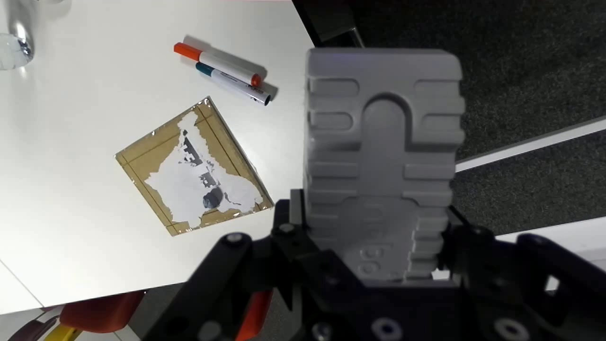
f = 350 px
Prompt: Checking: how far is the orange-capped marker at pixel column 227, row 66 from my camera right now in centimeters?
Response: 45.8 centimeters

Prompt: Checking: how far is the teal-capped marker at pixel column 239, row 87 from my camera right now in centimeters?
Response: 46.2 centimeters

Prompt: Checking: how far is the torn cardboard square at pixel column 156, row 148 from my camera right now in centimeters?
Response: 60.2 centimeters

Prompt: Checking: how far is the spot at pixel column 529, row 186 from my camera right now in centimeters?
Response: 104.2 centimeters

Prompt: Checking: how far is the spot at pixel column 99, row 319 from my camera right now in centimeters?
Response: 163.9 centimeters

Prompt: Checking: how far is the white table at pixel column 71, row 189 from my camera right now in centimeters?
Response: 76.5 centimeters

Prompt: What's the z-distance of the spot at pixel column 566, row 193 from the camera in centimeters?
Response: 101.5 centimeters

